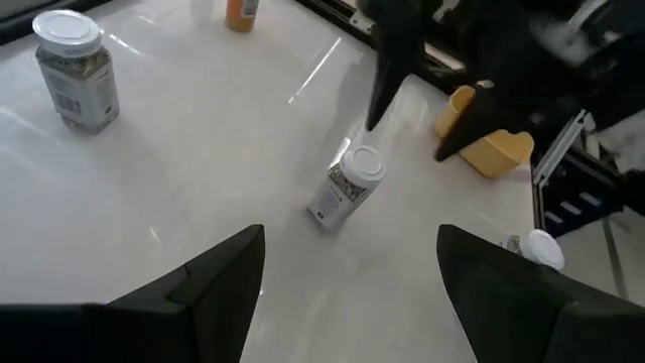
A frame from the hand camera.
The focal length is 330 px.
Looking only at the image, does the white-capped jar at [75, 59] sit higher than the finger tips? Yes.
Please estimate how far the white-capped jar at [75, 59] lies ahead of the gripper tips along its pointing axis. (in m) 0.196 m along the approach axis.
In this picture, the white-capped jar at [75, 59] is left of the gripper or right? Left, as far as I can tell.
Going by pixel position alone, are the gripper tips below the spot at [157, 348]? No.
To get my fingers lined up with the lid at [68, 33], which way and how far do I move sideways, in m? 0.221 m left or so.
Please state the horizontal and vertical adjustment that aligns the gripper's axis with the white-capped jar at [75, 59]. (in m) It's 0.222 m left and 0.061 m up.
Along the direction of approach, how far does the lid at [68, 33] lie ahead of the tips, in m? Still 0.194 m.
